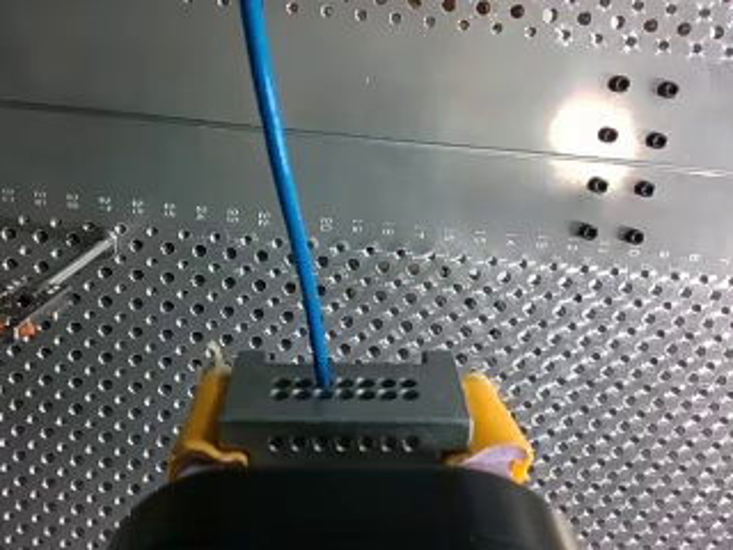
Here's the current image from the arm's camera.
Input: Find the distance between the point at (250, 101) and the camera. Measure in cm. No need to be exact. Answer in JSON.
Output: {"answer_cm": 42}
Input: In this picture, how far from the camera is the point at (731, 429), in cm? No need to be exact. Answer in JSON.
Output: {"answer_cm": 50}
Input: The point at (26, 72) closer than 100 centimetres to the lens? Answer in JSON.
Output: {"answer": true}
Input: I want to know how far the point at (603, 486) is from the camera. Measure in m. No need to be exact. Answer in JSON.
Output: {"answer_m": 0.51}
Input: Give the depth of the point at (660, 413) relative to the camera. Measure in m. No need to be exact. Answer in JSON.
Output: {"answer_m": 0.49}
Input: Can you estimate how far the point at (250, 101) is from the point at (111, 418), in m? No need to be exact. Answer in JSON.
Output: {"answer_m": 0.24}
